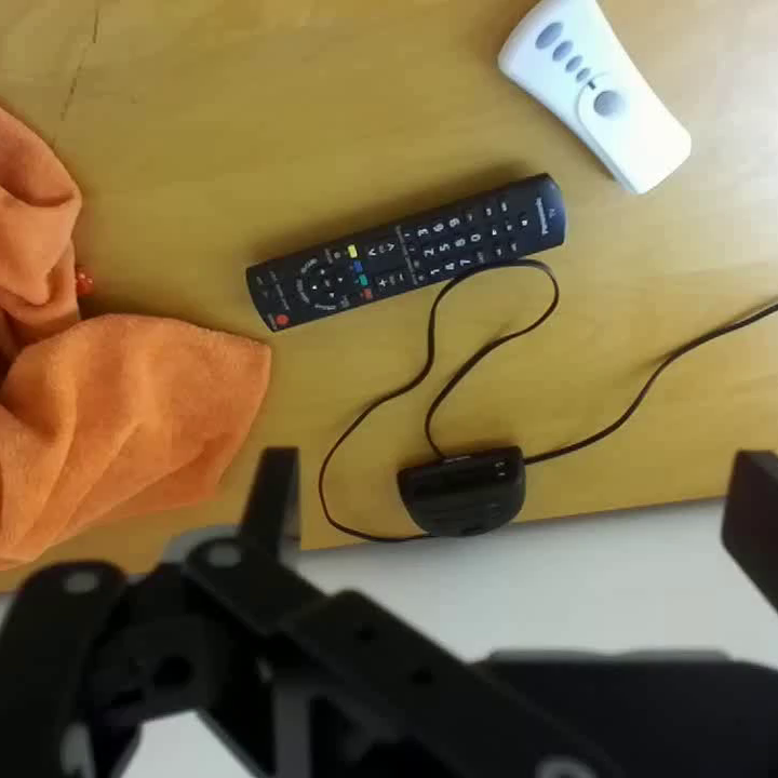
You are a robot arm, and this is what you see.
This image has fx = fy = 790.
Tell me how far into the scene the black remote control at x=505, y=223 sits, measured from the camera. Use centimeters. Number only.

51.0

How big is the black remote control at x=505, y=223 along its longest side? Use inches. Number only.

8.3

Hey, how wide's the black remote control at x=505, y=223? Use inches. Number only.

1.8

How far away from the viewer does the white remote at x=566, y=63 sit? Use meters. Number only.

0.449

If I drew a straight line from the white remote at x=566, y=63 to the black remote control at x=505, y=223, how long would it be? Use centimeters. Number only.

10.2

